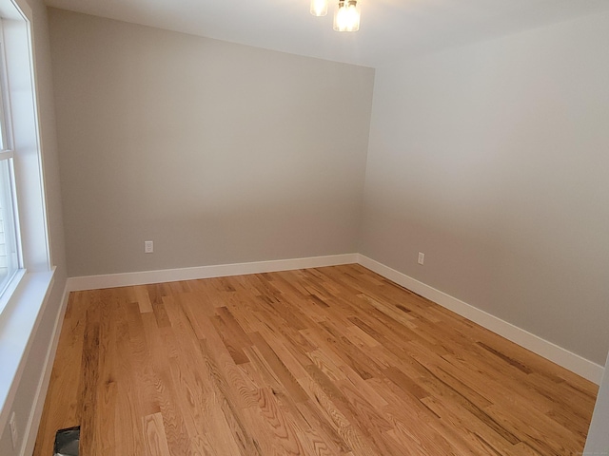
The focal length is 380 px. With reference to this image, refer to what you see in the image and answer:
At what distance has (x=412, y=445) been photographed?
5.98ft

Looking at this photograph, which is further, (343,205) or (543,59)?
(343,205)

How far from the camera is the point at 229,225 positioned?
3.81 meters

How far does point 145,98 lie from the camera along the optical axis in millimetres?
3254

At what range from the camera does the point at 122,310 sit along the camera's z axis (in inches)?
119

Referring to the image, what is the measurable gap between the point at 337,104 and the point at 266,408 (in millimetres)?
3106

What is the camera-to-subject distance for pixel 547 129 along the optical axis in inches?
103

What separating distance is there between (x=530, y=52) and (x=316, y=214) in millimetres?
2389

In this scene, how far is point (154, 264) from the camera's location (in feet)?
11.8

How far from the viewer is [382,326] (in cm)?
302

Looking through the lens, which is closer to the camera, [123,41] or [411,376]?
[411,376]

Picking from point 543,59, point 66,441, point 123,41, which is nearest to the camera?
point 66,441

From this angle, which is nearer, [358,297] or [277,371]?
[277,371]

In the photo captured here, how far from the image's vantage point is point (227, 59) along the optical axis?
3.49 m

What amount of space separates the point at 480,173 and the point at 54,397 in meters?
3.20

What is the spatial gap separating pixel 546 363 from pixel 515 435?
949 mm

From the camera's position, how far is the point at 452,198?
3342 millimetres

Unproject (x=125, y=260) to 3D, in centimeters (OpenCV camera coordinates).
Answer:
(-162, 30, 346)

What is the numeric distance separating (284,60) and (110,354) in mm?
2942

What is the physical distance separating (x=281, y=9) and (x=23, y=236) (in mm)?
2084

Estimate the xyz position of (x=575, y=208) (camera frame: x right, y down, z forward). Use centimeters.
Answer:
(176, -13, 249)

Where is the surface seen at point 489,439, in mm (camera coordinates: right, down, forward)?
(909, 1040, 1883)

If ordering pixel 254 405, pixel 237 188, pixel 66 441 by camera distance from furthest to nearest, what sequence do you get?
pixel 237 188
pixel 254 405
pixel 66 441
